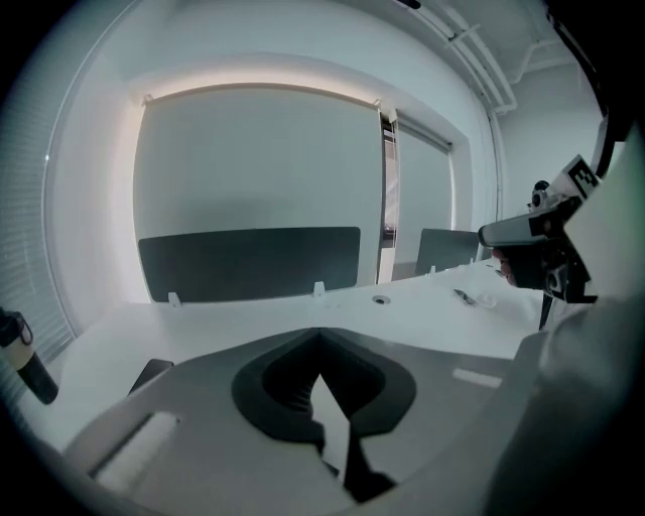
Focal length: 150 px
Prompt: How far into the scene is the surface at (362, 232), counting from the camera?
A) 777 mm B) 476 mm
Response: A)

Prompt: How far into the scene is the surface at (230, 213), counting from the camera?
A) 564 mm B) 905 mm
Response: A)

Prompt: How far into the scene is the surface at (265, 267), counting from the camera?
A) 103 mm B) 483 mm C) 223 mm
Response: B)

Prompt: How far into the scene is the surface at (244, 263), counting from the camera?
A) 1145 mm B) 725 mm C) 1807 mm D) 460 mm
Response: D)

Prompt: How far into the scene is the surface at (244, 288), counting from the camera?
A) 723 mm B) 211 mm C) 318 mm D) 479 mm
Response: D)

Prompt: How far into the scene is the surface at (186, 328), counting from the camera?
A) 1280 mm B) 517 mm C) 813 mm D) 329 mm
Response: D)

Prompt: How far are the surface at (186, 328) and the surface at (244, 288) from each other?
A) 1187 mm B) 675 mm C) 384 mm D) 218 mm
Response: D)

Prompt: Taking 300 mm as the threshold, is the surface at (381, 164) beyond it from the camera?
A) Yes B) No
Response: A)

